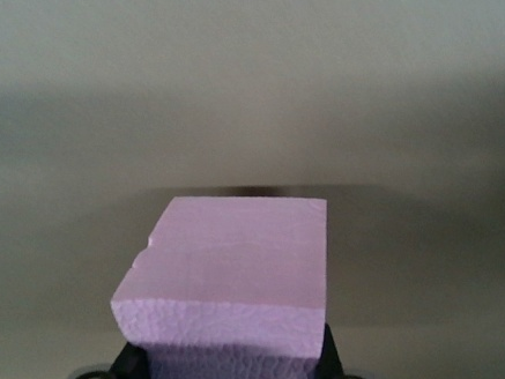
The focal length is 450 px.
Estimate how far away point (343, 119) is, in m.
0.195
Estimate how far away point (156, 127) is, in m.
0.196
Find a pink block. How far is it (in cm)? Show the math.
Position in the image: (221, 299)
Endpoints: (116, 317), (323, 326)
Size in the image = sqrt((323 - 116)^2 + (326 - 317)^2) = 207 px
True size: about 5.8 cm
Distance = focal length * true size / size in the image = 450 * 5.8 / 207 = 12.6 cm
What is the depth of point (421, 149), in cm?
19.9
